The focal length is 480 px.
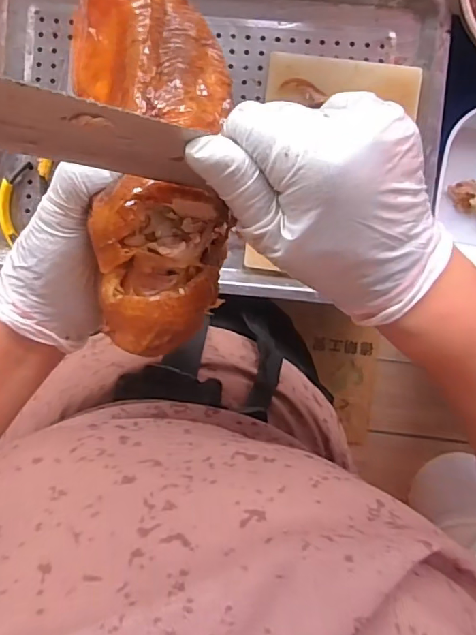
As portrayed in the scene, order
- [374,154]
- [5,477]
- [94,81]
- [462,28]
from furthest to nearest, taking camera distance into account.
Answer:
[462,28] > [94,81] > [5,477] > [374,154]

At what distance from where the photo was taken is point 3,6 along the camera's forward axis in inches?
17.00

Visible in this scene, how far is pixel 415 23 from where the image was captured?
1.557 ft

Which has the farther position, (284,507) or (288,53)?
(288,53)

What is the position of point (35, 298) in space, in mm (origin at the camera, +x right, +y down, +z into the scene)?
(-111, -13, 258)

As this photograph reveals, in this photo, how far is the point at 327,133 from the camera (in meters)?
0.20

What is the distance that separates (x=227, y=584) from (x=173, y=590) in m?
0.02

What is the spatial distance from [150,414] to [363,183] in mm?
198

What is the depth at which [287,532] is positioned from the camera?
22.7 cm

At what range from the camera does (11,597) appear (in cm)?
19.2

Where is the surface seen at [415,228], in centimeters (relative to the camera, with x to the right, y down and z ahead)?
(7.9, -4.4, 22.5)

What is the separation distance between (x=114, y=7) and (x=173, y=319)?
6.97 inches

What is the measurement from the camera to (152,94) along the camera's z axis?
231 mm

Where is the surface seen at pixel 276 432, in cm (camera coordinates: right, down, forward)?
(2.2, 6.9, 34.6)

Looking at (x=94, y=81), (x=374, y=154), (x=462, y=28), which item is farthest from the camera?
(x=462, y=28)

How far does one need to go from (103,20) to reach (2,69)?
28.5 cm

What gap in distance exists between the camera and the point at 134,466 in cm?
23.9

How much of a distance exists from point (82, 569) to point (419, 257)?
7.51 inches

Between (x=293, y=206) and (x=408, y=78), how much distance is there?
37.1 cm

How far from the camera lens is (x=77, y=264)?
0.25 metres

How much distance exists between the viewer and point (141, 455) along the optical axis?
24.4cm

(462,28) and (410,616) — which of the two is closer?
(410,616)
